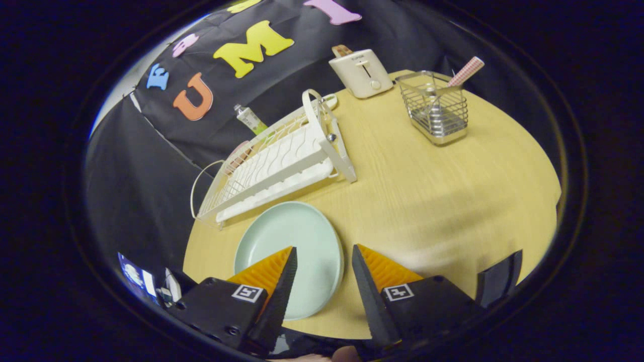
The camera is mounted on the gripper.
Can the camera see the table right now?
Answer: yep
